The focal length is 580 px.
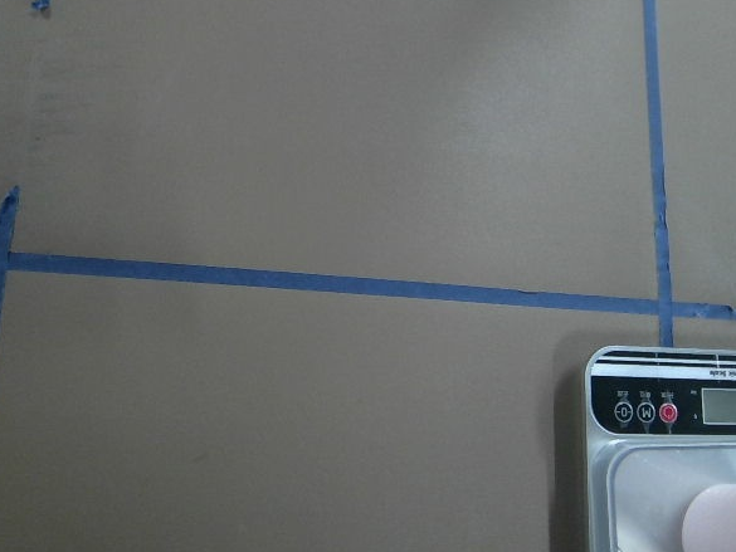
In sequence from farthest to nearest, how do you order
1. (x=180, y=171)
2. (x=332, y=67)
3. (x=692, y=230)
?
(x=692, y=230)
(x=332, y=67)
(x=180, y=171)

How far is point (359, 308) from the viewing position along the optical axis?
346 millimetres

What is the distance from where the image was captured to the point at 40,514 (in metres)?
0.30

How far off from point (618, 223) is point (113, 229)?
313mm

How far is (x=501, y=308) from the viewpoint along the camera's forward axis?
1.185ft

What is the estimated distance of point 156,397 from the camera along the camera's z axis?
31.9 centimetres

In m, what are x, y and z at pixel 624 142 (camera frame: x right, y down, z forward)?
(0.174, -0.090, 0.395)

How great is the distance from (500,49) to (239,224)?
0.21 metres

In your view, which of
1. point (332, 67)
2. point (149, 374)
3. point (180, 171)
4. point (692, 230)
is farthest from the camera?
point (692, 230)

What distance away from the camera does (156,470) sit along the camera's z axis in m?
0.31

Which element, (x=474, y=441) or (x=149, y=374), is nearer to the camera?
(x=149, y=374)

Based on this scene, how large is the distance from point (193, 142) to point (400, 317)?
161 millimetres

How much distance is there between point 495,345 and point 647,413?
0.10 metres

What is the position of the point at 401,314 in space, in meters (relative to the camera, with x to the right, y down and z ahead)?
(0.020, 0.023, 0.350)

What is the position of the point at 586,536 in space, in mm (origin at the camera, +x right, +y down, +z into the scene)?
(124, 148, 331)

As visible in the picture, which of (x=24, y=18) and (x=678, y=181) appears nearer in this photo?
(x=24, y=18)

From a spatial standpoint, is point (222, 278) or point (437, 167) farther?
point (437, 167)

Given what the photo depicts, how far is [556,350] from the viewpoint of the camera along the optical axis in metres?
0.36

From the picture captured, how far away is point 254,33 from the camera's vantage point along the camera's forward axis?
362 mm

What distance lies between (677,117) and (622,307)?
14.4 cm

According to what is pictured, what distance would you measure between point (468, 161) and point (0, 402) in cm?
30.1

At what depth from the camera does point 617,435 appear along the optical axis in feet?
1.11

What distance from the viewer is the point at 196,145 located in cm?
34.5
